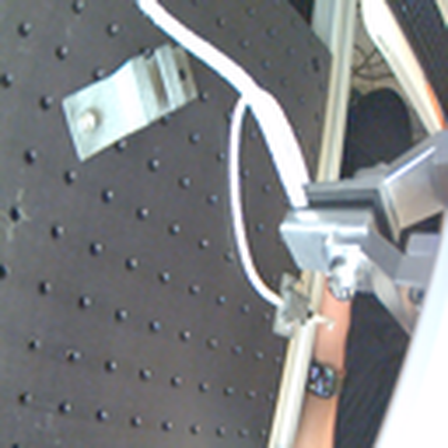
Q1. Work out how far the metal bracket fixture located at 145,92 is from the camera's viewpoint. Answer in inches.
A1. 7.8 inches.

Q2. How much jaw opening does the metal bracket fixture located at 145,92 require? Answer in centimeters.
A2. 3.0 centimeters.

